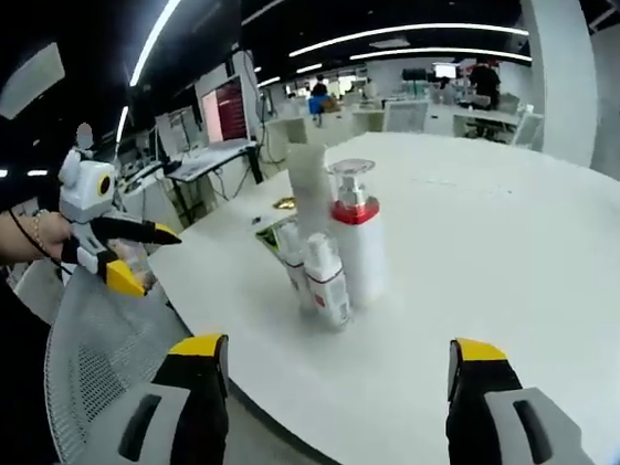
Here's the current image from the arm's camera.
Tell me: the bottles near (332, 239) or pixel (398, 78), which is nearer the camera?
the bottles near (332, 239)
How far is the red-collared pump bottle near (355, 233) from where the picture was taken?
206 millimetres
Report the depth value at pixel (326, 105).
2955 millimetres
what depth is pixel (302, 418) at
166 millimetres
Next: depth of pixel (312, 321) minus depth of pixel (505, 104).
-2055 millimetres
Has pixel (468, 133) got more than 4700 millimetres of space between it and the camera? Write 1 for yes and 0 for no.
0
